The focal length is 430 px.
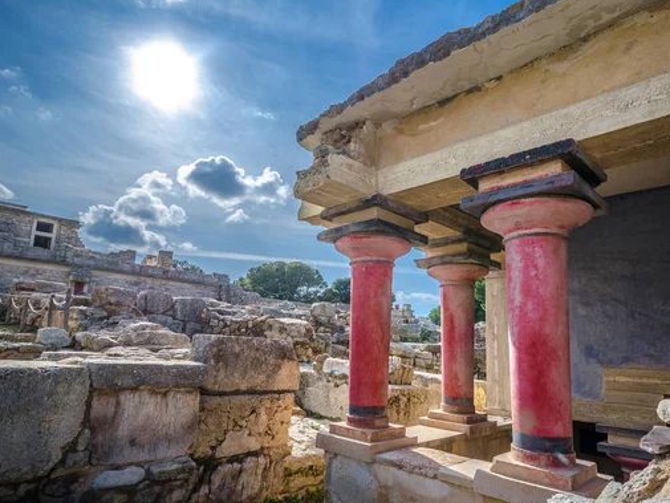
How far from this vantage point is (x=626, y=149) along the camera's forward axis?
116 inches

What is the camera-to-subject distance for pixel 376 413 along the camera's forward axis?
385 centimetres

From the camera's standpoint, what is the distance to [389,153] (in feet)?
13.3

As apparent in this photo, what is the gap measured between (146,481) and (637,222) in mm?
5630

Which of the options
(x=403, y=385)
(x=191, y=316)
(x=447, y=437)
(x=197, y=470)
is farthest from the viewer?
(x=191, y=316)

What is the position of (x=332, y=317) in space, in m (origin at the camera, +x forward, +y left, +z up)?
(14.53, 0.11, -2.22)

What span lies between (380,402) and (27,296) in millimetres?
13042

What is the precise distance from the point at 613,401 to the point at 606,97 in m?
3.78

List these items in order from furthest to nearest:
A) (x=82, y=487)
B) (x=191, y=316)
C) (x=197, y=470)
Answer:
(x=191, y=316)
(x=197, y=470)
(x=82, y=487)

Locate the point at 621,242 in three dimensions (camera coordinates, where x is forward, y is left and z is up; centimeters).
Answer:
(523, -336, 11)

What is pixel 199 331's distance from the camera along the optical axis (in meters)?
11.7

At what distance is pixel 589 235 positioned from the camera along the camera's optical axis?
5481 mm

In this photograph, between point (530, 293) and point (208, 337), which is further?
point (208, 337)

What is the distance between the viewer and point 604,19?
2.78 metres

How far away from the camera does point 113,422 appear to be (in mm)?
2901

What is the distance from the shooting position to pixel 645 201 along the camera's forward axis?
202 inches

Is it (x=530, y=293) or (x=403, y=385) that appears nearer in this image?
(x=530, y=293)

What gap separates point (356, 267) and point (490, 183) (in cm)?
146

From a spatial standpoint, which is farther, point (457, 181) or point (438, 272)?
point (438, 272)

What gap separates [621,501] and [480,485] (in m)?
1.42

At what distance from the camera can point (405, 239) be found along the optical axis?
415cm

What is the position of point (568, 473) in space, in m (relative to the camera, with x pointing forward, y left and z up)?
(2.65, -1.38, -1.32)

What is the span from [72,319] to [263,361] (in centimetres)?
917
